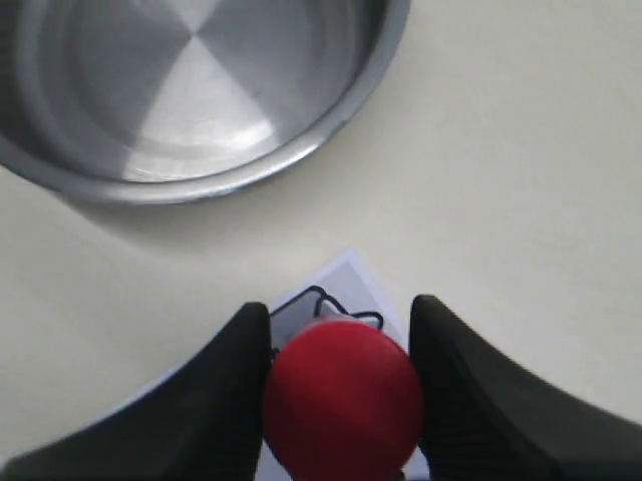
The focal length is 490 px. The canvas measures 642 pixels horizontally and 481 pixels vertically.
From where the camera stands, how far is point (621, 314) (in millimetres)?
198

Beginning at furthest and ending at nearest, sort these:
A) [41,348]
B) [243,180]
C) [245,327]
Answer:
1. [41,348]
2. [243,180]
3. [245,327]

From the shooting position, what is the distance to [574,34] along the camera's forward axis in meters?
0.23

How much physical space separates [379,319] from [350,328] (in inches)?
3.57

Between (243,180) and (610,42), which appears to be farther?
(610,42)

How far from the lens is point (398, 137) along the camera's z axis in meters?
0.21

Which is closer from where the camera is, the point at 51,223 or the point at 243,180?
the point at 243,180

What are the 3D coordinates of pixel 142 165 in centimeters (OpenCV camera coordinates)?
(-7.4, -2.3, 20.8)

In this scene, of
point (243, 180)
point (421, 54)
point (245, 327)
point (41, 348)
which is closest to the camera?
point (245, 327)

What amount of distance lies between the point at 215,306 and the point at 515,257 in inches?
4.85

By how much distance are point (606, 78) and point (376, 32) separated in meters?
0.11

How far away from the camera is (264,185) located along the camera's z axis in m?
0.21

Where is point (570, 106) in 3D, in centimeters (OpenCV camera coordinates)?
(10.9, -5.0, 21.7)

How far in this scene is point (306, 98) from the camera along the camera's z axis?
0.21 meters

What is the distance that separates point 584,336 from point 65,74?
0.24 meters

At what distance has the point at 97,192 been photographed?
0.16 meters

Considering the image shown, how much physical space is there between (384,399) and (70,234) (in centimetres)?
15.7

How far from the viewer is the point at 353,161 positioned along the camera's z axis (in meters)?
0.21

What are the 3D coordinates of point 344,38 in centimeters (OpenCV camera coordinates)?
(1.1, -8.0, 21.9)

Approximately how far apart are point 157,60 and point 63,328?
0.12 meters

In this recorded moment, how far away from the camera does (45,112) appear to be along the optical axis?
0.686 ft

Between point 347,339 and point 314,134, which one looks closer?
point 347,339

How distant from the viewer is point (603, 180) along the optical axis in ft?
0.69
